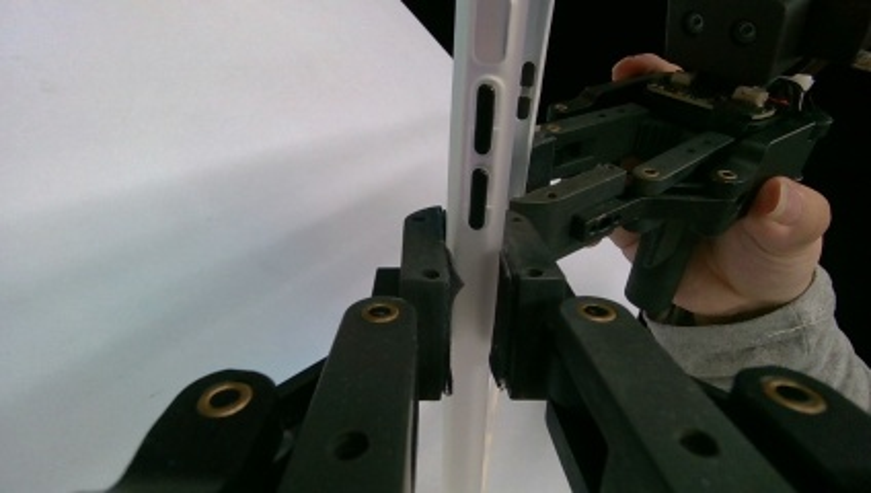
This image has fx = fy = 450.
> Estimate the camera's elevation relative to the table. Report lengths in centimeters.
20.0
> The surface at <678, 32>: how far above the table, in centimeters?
19.3
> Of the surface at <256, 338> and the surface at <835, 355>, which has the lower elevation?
surface at <256, 338>
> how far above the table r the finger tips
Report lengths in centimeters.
13.6
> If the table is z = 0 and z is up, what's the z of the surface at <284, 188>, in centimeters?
0.0
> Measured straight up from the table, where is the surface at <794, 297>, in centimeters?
15.7
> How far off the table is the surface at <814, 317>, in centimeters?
15.6
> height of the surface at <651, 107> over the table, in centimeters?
17.0
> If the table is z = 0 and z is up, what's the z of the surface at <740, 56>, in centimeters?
20.2
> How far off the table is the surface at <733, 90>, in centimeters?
19.4
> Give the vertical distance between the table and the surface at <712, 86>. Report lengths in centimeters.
19.0
